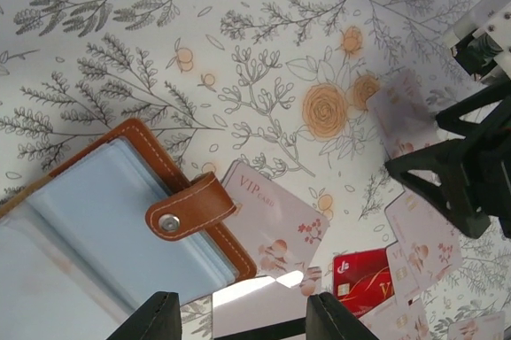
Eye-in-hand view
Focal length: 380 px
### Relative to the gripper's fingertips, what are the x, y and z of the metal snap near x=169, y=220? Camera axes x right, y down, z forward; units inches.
[-1.3, -0.5, 3.2]

